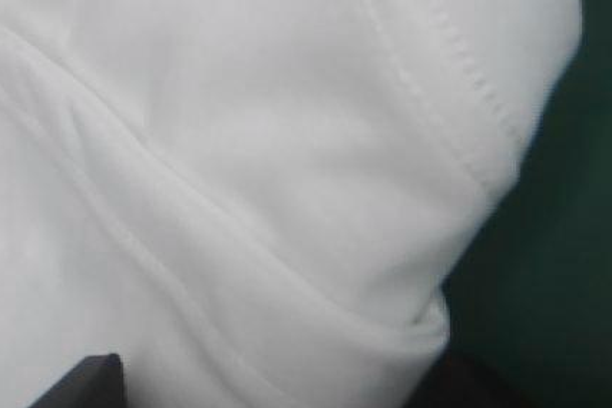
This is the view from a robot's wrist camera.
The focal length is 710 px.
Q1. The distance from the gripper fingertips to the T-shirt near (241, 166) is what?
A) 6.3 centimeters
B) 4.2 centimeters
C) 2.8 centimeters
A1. B

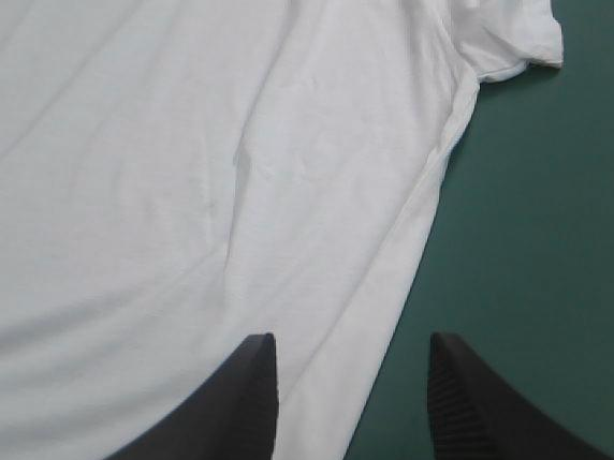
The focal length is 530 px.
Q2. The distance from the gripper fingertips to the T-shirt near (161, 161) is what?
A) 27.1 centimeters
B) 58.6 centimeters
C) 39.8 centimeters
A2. A

